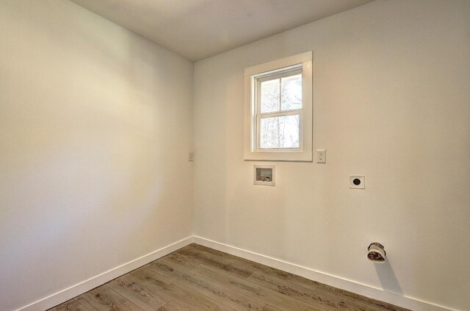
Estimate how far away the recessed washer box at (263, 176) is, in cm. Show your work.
Edges: (253, 175), (275, 175)
Real span ≈ 24.6 cm
Span in pixels = 275 - 253 = 22 px
Focal length ≈ 210 px
Distance from the camera = focal length · real span / span in pixels = 210 · 24.6 / 22 = 234.8 cm
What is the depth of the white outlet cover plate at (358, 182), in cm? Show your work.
Edges: (349, 182), (364, 182)
Real span ≈ 13.6 cm
Span in pixels = 364 - 349 = 15 px
Distance from the camera = focal length · real span / span in pixels = 210 · 13.6 / 15 = 190.4 cm
